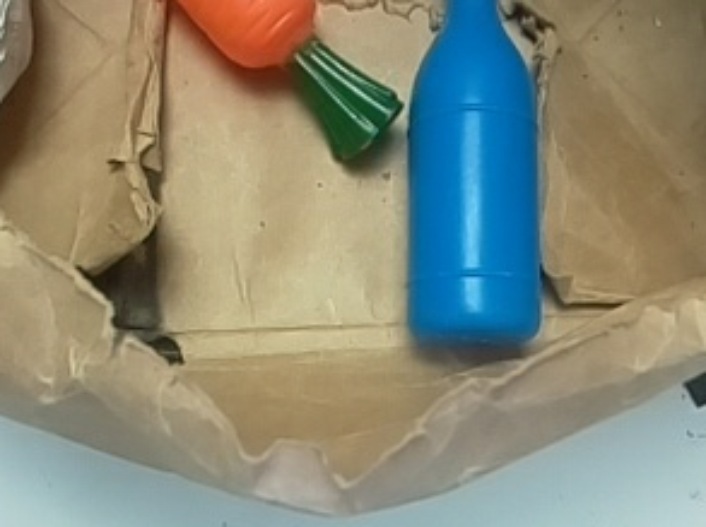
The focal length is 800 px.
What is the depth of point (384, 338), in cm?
20.9
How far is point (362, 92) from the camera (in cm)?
20.4
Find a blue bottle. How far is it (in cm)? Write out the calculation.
Position in the image: (473, 157)
Endpoints: (408, 137), (536, 137)
Size in pixels = 536 − 408 = 128 px
True size ≈ 3.2 cm
Distance from the camera = focal length × true size / size in pixels = 800 × 3.2 / 128 = 20.0 cm
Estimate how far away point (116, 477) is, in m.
0.209
